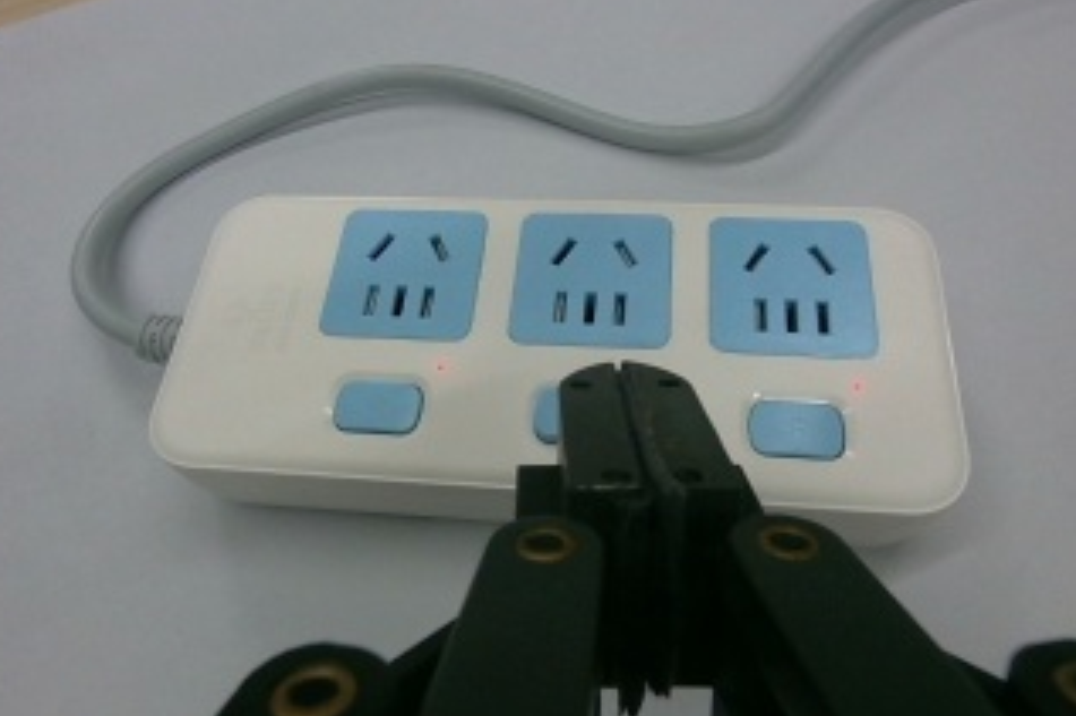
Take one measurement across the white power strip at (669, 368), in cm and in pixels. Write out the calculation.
Real size ≈ 16.5 cm
Edge pixels: (169, 353), (957, 377)
Apparent size = sqrt((957 - 169)^2 + (377 - 353)^2) = 788 px
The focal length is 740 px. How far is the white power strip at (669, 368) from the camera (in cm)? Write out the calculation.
Distance = focal length * real size / apparent size = 740 * 16.5 / 788 = 15.5 cm
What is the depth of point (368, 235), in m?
0.17
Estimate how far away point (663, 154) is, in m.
0.21
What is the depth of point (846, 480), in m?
0.14
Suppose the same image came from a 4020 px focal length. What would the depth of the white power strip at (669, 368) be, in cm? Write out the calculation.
Distance = focal length * real size / apparent size = 4020 * 16.5 / 788 = 84.2 cm
